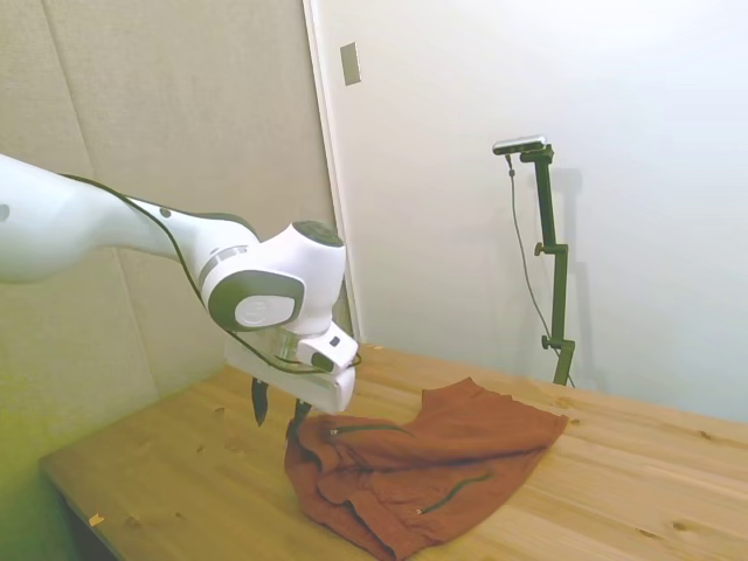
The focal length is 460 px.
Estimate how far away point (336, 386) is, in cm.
62.3
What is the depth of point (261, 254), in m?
0.520
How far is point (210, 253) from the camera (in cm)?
53.4
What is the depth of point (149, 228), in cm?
52.9
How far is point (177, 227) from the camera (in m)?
0.551
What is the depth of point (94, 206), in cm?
43.8
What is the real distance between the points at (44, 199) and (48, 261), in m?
0.053
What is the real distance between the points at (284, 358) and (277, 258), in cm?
16.3
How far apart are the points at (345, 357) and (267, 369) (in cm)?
12.9
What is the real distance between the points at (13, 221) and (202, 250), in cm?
20.5
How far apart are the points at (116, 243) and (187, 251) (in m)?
0.080
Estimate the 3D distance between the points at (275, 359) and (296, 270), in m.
0.175
